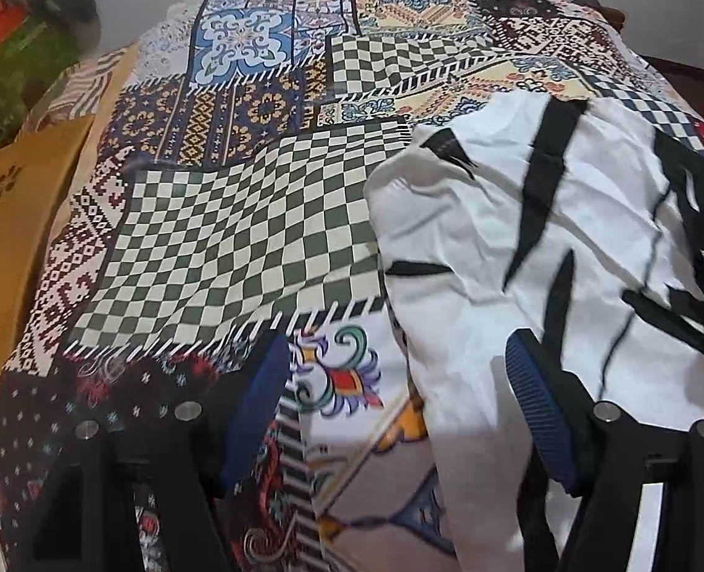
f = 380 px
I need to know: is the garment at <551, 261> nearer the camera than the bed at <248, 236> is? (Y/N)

Y

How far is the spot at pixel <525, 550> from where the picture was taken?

approx. 10.4cm

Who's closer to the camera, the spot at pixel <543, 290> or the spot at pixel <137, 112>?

the spot at pixel <543, 290>

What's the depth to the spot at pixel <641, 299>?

approx. 12.0cm

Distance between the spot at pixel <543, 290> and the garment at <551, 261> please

approx. 1.2cm

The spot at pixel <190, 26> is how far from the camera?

approx. 38.7cm

